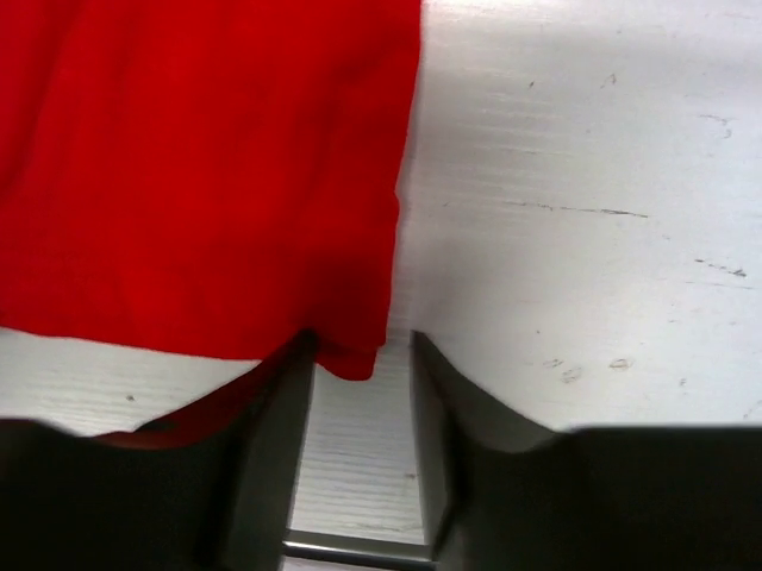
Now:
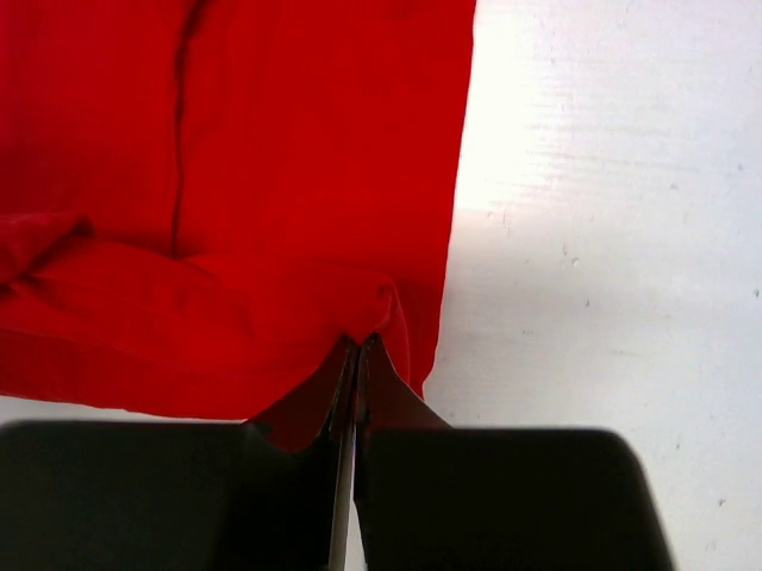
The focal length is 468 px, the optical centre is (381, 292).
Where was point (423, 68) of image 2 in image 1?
out of view
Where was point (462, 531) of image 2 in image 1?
on the gripper
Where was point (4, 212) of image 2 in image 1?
out of view
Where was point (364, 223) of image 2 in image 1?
out of view
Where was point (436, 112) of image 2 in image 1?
out of view
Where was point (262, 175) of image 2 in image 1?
out of view
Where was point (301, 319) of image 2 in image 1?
out of view
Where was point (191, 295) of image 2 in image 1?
out of view
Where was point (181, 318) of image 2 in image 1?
out of view
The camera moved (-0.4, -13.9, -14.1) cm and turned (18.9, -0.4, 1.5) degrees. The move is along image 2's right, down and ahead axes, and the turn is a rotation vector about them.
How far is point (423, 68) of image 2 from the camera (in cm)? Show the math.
In image 1: out of view, so can't triangulate
Depth by eye ≈ 21.7 cm
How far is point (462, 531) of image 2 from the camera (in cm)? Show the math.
In image 1: it moves with the camera, so can't triangulate
Depth by eye ≈ 2.9 cm
